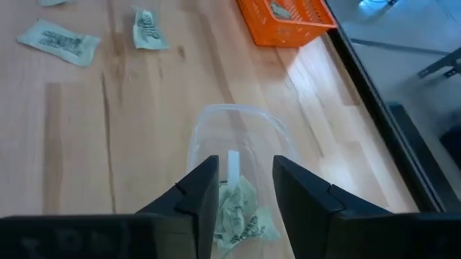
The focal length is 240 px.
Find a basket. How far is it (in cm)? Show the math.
Pixel: (276, 32)
Endpoints: (246, 23), (336, 23)
Apparent size = 336 − 246 = 90 px
Real size ≈ 12.2 cm
Distance = focal length × real size / apparent size = 240 × 12.2 / 90 = 32.5 cm
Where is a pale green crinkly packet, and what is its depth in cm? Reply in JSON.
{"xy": [70, 45], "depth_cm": 21.8}
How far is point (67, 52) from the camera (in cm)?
21.5
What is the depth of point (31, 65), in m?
0.201
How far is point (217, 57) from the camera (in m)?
0.289
